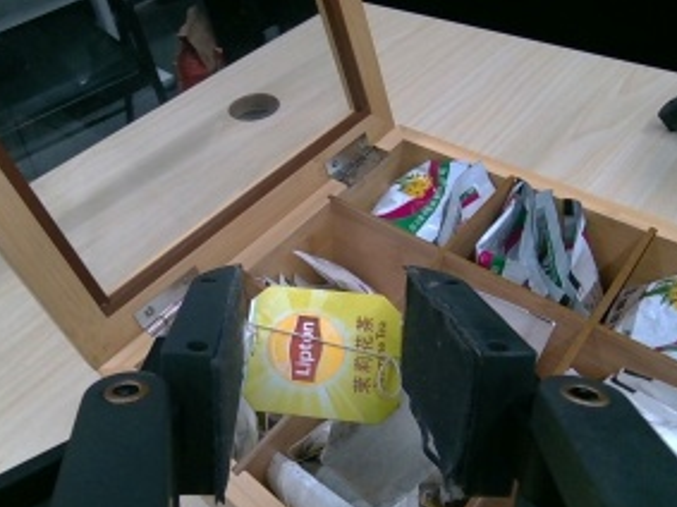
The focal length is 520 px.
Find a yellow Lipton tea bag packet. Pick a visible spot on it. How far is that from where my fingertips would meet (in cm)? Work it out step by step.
Where the fingertips would meet: pixel (326, 319), depth ≈ 11.4 cm
Yellow Lipton tea bag packet: pixel (324, 352), depth ≈ 10.6 cm
Ahead = object depth - fingertip depth = 10.6 - 11.4 = -0.8 cm
Right of the fingertips ≈ -0.1 cm
Down from the fingertips ≈ 0.6 cm
Straight-line distance = √(ahead² + right² + down²) = √((-0.8)² + (-0.1)² + 0.6²) = 1.0 cm
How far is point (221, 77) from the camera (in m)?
0.266
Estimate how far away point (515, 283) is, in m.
0.230
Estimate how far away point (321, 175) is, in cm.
29.4
